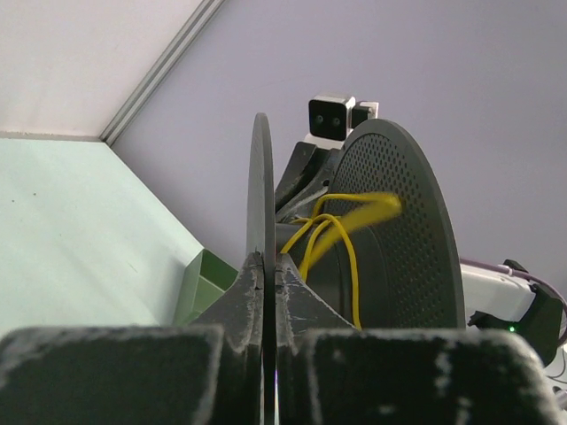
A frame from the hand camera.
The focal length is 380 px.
**Which sits in front relative to the camera, the surface at (180, 60) or the surface at (528, 106)? Reply in plain English.**
The surface at (528, 106), it seems.

**Work out how far the surface at (375, 88) is from the surface at (112, 87). Reply in plain English.**
Best guess: 572 millimeters.

**The surface at (180, 60) to the surface at (528, 106), how far? Reply in plain English.**
They're about 757 millimeters apart.

**Need to know how much deeper the surface at (375, 88) is than the surface at (251, 327). Reply in plain English.**
By about 740 millimeters.

**I need the actual distance from the surface at (347, 180) to the surface at (117, 196), not the on-screen one. Reply in plain English.**
Approximately 658 millimeters.

**From where the camera sits, does the surface at (112, 87) lie nearer than the surface at (347, 180)? (Y/N)**
N

**Give the depth of the surface at (117, 196) relative to the camera. Reply in plain English.**
Roughly 771 millimeters.

